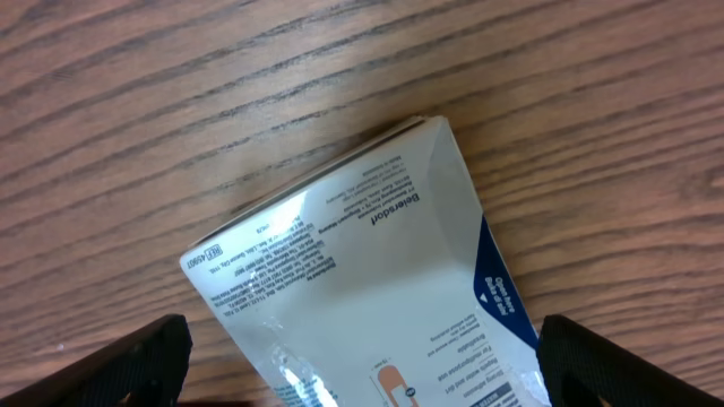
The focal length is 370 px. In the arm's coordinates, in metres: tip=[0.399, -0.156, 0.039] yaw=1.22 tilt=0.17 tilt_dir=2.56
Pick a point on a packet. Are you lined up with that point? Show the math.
Packet: at (351, 278)
Where the gripper would land: (357, 318)
Gap right in the picture ~ -0.002 m
Gap up in the picture ~ 0.013 m
Picture right, in the arm's axes = (cos(yaw), sin(yaw)) = (cos(1.22), sin(1.22)) = (0.344, 0.939)
Picture up, in the arm's axes = (-sin(yaw), cos(yaw)) = (-0.939, 0.344)
Move = gap right * picture right + gap up * picture up = -0.002 * (0.344, 0.939) + 0.013 * (-0.939, 0.344) = (-0.013, 0.003) m
Goal = tip + move = (0.399, -0.156) + (-0.013, 0.003) = (0.386, -0.153) m
Distance to move = sqrt((-0.013)**2 + 0.003**2) = 0.013 m
Lined up (within 0.02 m)? 0.013 < 0.02, so yes
